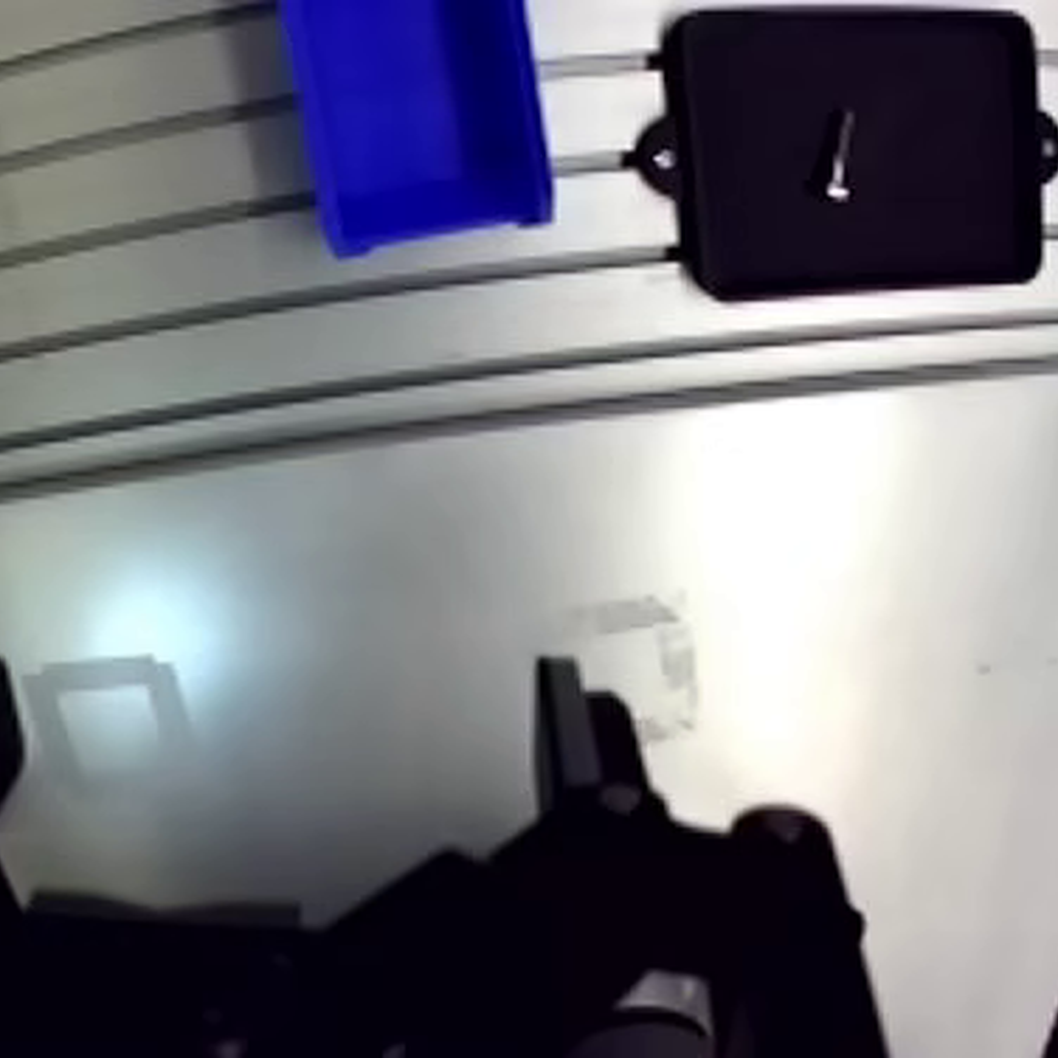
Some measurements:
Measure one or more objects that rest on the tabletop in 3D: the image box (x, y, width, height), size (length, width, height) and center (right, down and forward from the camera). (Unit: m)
1. black plastic tray: [661, 8, 386, 290]; [0.211, 0.147, 0.016]; [0.178, -0.196, 0.516] m

